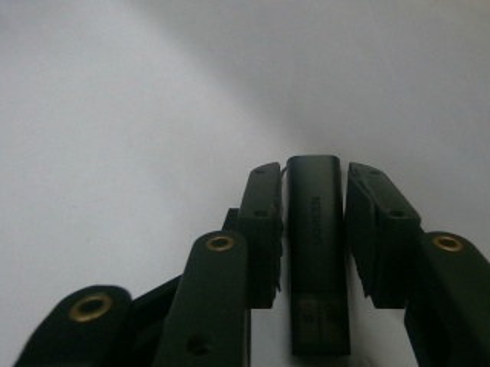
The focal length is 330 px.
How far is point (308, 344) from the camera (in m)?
0.087
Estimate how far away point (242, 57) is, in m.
0.151
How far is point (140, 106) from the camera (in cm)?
13.8
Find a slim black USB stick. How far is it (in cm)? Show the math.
Location: (316, 231)
Endpoints: (290, 256), (344, 254)
Span in pixels = √((344 − 290)² + (256 − 254)²) = 54 px
Real span ≈ 1.4 cm
Distance = focal length × real span ÷ span in pixels = 330 × 1.4 ÷ 54 = 8.6 cm
